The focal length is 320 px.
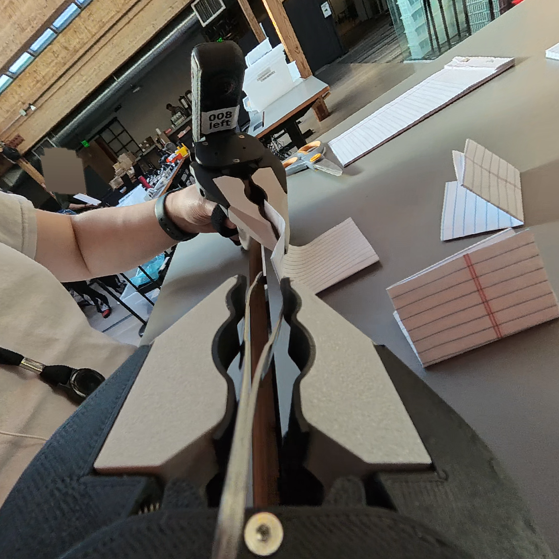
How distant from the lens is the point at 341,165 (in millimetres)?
449

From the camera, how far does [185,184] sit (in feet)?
15.45

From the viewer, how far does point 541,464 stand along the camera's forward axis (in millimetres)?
116

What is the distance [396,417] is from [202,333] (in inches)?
2.30

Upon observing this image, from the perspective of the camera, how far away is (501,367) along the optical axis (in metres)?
0.15

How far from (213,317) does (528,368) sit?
0.14 metres

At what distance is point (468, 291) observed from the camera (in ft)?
0.52

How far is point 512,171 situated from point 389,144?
19.5 centimetres

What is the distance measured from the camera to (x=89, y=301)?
4582 millimetres

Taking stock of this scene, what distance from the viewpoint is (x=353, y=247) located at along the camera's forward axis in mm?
282

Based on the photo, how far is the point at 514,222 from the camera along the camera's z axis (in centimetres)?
20.9

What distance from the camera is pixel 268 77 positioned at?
142.25 inches

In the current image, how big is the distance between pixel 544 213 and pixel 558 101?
149 mm

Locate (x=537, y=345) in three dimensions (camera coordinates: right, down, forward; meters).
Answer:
(0.117, 0.031, 0.149)

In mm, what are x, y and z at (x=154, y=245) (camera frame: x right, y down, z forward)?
(-179, -45, 457)

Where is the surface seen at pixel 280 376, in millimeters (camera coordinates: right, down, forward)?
(0, 67, 216)
